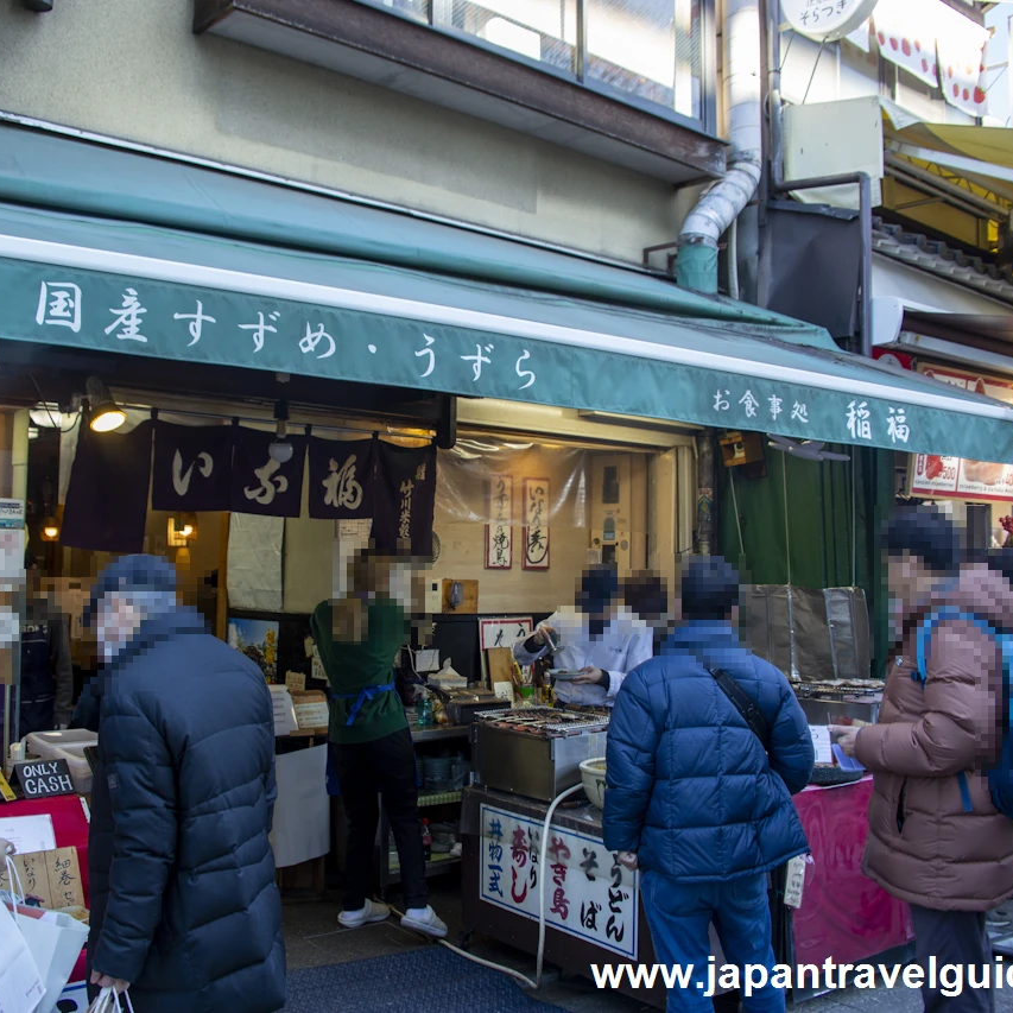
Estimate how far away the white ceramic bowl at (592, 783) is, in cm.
519.9
